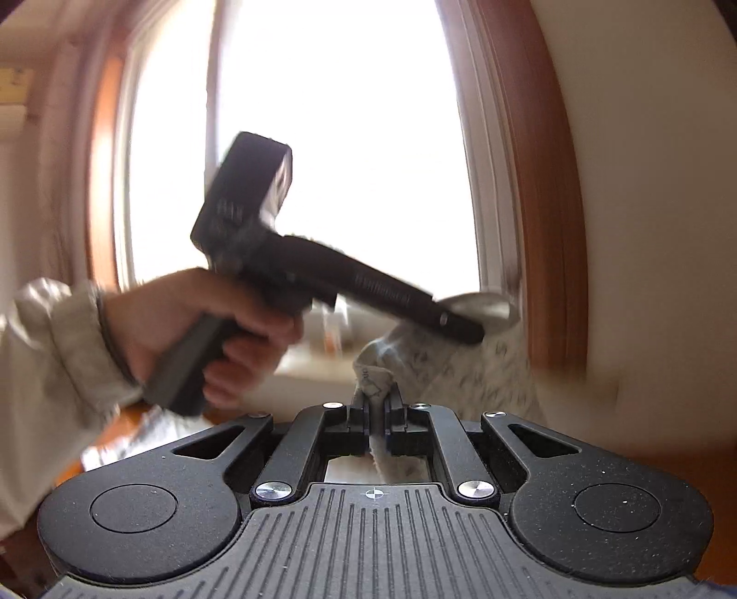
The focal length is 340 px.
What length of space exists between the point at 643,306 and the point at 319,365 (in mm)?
467

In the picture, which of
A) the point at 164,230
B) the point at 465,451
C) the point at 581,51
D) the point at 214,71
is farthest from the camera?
the point at 164,230

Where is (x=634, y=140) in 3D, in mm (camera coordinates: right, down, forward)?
(305, -201, 294)

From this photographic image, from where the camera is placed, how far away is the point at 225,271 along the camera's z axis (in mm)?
176

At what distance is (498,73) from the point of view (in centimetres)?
35.4

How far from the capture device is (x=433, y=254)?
0.584m

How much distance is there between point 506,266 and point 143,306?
1.514 ft

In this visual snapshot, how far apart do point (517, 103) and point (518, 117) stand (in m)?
0.021

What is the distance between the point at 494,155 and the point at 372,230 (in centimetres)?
26.0

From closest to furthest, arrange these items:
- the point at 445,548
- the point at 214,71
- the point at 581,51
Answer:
the point at 445,548 → the point at 581,51 → the point at 214,71

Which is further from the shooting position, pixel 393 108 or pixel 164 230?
pixel 164 230

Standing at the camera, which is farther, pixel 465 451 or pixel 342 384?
pixel 342 384

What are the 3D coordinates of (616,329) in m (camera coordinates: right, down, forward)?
(0.287, 0.025, 0.348)

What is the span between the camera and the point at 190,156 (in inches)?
33.30

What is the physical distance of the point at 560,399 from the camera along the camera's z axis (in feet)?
1.179

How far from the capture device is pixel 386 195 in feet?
1.990

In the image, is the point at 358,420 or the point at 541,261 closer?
the point at 358,420

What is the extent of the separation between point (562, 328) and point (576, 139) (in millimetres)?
230

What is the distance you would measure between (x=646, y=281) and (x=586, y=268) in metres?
0.083

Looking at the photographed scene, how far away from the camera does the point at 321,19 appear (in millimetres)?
591

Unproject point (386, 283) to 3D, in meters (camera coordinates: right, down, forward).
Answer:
(0.004, -0.012, 0.166)

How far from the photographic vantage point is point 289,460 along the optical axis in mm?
69

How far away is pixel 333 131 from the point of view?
0.631 metres
